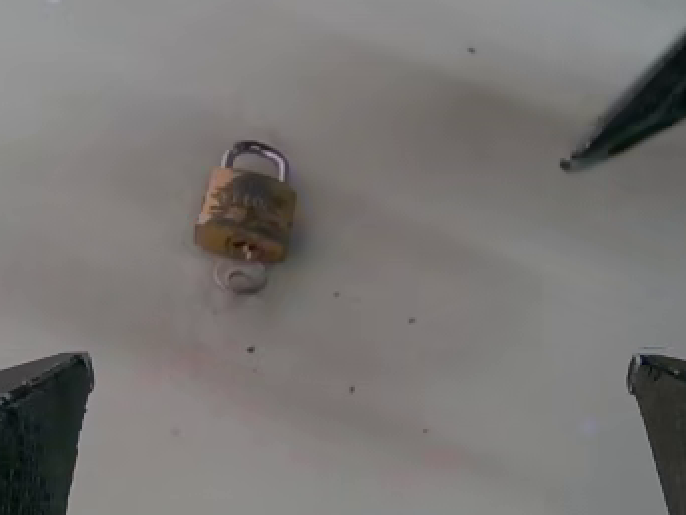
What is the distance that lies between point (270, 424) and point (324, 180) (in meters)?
0.09

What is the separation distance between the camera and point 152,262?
0.600ft

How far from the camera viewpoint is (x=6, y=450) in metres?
0.07

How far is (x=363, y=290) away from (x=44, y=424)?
0.12 metres

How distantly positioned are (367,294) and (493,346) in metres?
0.03

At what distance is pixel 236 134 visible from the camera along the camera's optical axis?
0.23 metres

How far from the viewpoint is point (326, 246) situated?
0.669ft

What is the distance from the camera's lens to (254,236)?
7.54 inches

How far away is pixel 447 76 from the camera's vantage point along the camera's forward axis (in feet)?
0.93

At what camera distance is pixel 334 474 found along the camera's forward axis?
0.511 ft

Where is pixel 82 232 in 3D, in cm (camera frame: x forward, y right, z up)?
(18.2, -6.1, 0.6)

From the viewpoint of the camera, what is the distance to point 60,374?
8.7 centimetres

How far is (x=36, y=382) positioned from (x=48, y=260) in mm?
99

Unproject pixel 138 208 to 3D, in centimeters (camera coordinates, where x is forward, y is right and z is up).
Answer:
(19.4, -5.1, 1.2)

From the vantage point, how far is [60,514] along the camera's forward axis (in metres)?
0.09

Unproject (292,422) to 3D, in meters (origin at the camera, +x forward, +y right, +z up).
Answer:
(0.162, -0.011, -0.034)

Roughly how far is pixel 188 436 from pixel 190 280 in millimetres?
44

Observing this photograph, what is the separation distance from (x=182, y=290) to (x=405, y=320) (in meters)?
0.05
